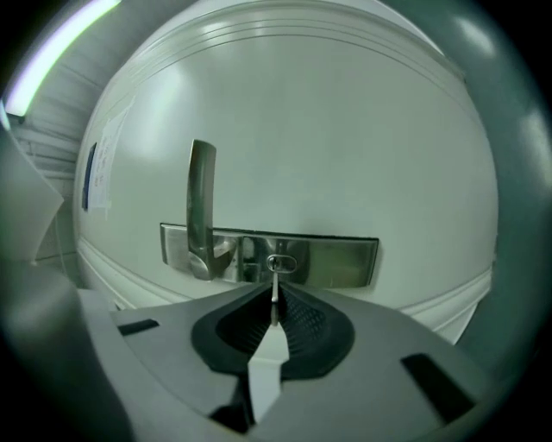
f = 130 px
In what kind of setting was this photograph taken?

The photograph was taken indoors, in front of a pale door.

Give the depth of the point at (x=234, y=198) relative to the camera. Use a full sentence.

Measured from the camera, the point at (x=234, y=198) is 16.0 centimetres away.

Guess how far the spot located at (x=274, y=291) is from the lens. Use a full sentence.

The camera is separated from the spot located at (x=274, y=291) by 9.9 centimetres.

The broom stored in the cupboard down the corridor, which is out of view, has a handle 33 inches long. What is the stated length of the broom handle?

The broom handle is stated to be 33 inches long.

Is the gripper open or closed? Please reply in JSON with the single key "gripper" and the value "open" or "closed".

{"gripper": "closed"}

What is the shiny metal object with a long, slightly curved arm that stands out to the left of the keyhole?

It is a lever handle.

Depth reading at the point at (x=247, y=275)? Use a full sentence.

In this image, the depth of the point at (x=247, y=275) is roughly 15.7 centimetres.

